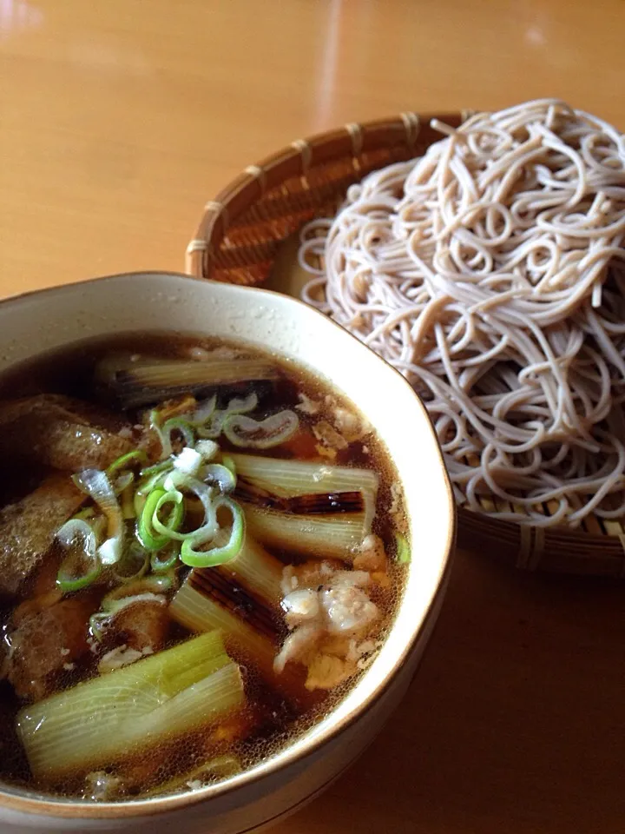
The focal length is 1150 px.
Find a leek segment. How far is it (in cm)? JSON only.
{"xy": [131, 708], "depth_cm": 24.5}
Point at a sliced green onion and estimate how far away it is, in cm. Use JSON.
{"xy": [260, 429], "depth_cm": 30.2}
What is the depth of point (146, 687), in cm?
24.8
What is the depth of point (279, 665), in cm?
25.9
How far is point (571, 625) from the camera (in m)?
0.306
